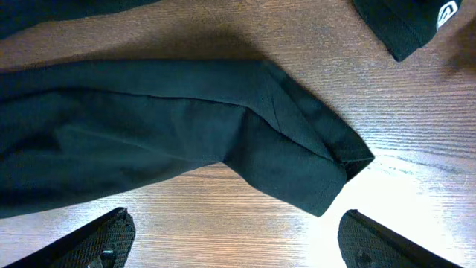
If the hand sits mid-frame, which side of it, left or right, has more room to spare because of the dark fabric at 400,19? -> Left
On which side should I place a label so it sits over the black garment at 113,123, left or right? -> Left
